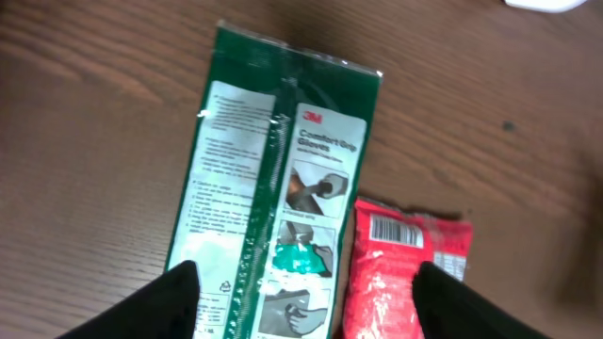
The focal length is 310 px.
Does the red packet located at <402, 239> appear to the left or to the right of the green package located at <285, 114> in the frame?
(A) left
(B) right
(B) right
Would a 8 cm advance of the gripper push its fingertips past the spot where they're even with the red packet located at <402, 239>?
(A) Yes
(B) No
(B) No
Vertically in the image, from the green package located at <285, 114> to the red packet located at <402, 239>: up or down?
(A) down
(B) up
(A) down
